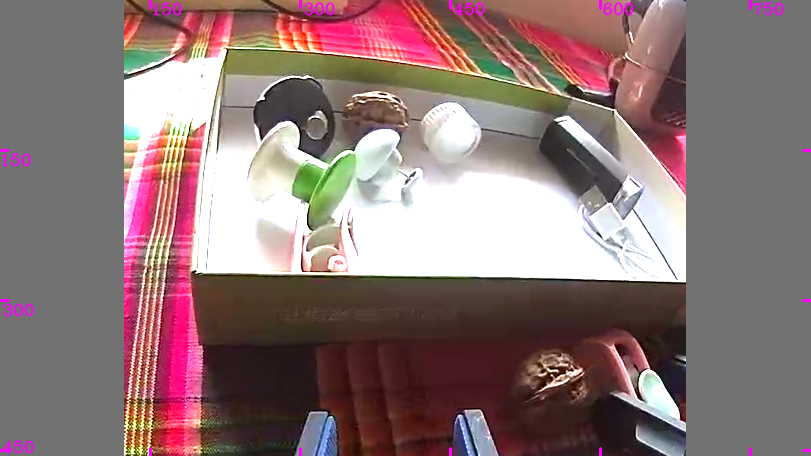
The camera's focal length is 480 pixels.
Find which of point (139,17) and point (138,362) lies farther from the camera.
point (139,17)
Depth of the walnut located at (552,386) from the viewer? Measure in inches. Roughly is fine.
roughly 5 in
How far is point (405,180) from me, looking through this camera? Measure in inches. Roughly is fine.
roughly 9 in
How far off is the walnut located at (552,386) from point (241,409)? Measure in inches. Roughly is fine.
roughly 4 in
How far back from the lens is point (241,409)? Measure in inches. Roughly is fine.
roughly 5 in
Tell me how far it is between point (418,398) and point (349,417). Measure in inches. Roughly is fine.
roughly 1 in
